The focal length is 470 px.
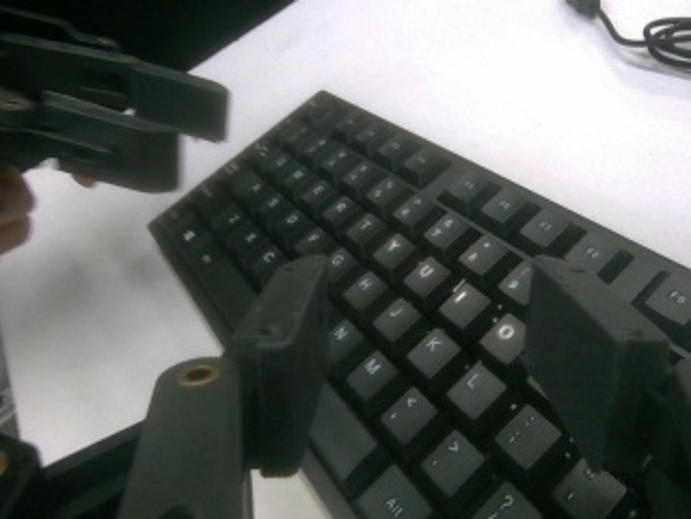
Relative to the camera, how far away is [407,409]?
0.463 feet

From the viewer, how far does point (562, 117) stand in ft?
0.737

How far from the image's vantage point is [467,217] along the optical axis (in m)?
0.182

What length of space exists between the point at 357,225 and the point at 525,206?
6.8 centimetres

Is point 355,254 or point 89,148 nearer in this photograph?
point 89,148

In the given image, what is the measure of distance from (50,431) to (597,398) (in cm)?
23.0

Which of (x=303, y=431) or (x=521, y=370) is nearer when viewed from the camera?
(x=303, y=431)

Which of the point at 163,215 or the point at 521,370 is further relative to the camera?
the point at 163,215

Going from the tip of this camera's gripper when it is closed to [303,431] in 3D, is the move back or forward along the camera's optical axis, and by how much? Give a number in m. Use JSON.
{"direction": "back", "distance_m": 0.034}

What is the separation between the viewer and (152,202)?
1.002ft

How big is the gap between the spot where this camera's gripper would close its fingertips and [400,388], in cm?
5.1

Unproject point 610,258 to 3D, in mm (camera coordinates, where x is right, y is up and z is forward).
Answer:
(85, 0, 144)

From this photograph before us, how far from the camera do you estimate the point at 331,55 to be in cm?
35.0

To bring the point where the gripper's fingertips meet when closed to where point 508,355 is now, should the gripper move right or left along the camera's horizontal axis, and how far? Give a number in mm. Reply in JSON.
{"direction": "right", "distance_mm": 31}

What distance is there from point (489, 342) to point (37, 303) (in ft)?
0.846

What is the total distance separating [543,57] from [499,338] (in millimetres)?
195

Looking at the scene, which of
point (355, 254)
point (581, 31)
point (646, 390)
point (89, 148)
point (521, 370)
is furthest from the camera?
point (581, 31)

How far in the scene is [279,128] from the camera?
26.7 cm

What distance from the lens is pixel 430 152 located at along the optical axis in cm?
20.6

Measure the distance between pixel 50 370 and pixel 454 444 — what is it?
207 millimetres

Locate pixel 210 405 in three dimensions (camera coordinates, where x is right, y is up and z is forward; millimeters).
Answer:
(-17, -19, 63)

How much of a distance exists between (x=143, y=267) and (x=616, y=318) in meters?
0.249

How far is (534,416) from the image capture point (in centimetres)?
12.6

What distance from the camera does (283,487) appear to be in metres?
0.163

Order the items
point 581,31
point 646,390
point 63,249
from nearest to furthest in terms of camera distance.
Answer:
point 646,390, point 581,31, point 63,249

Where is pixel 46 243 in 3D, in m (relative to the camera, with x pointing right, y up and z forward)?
(-0.192, 0.010, 0.319)

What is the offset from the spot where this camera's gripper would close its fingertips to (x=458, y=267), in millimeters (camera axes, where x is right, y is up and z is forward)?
(23, 4, 56)
